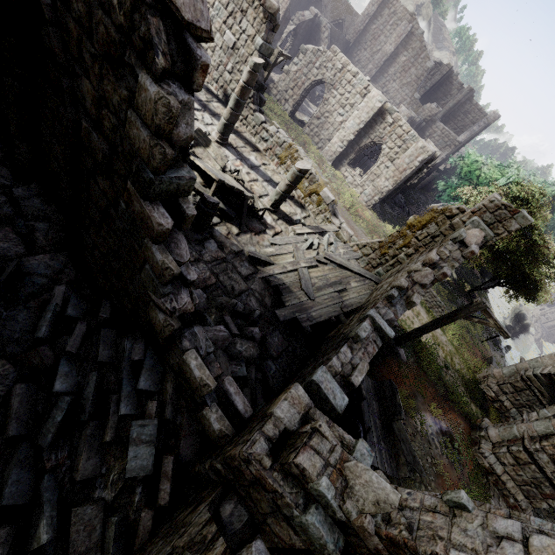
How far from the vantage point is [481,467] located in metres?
12.5

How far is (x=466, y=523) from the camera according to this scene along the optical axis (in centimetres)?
261

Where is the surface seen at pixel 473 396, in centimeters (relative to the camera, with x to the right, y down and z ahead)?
(1071, 649, 1534)

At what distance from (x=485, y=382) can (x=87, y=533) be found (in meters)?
20.3

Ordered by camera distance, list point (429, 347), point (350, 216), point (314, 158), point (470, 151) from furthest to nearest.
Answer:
1. point (470, 151)
2. point (314, 158)
3. point (350, 216)
4. point (429, 347)

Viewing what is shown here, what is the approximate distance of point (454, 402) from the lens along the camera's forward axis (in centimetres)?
1414

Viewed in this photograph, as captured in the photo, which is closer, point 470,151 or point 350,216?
point 350,216

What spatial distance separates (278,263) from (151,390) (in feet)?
19.2

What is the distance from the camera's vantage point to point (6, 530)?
3341mm

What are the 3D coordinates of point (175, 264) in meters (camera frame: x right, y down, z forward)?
(-1.42, -0.18, 3.89)

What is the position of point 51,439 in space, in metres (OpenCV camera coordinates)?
(-3.11, 2.22, 3.85)

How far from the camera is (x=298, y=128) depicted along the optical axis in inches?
949

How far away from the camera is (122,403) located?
4257mm

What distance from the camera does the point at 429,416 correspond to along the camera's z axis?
39.7 feet

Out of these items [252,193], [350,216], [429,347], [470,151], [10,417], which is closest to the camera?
[10,417]

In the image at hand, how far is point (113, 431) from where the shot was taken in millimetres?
4074

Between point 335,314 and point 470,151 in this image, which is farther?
point 470,151

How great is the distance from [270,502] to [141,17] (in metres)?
5.36

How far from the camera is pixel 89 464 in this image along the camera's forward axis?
385 centimetres

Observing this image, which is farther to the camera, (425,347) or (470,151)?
(470,151)

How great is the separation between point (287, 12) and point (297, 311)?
31212 mm

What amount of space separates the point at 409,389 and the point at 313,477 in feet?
36.3

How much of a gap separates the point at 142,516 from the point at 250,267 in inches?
242
